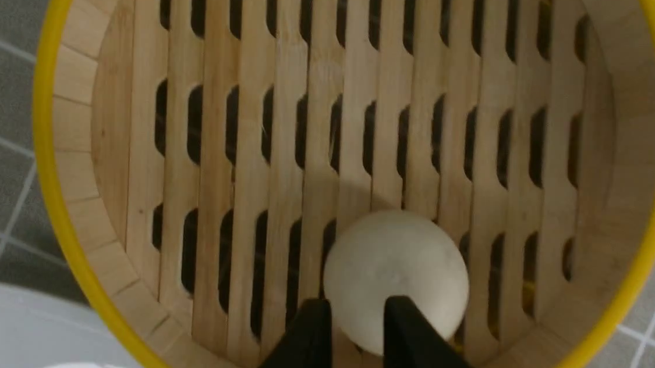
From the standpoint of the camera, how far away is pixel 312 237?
225 millimetres

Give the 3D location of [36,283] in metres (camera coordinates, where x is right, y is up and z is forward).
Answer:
(-0.133, -0.046, 0.240)

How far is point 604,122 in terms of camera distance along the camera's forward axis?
0.733 ft

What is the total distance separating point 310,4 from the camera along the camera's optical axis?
8.87 inches

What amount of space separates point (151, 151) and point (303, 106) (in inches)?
2.63

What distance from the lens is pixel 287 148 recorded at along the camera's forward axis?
0.224 metres

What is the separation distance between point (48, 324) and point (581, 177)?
9.58 inches

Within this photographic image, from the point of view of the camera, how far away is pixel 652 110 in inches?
7.83

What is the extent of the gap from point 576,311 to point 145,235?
0.178m

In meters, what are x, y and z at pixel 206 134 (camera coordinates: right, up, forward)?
(-0.051, 0.021, 0.223)

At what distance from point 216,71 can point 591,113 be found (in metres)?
0.158

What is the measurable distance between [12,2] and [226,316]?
0.172 meters

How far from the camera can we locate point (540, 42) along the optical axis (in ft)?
0.744

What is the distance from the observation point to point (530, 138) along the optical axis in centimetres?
22.6

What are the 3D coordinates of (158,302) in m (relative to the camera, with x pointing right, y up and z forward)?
(-0.071, -0.050, 0.221)

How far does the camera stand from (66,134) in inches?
8.10

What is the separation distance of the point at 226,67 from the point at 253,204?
59mm

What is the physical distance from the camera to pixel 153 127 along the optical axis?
0.223 metres
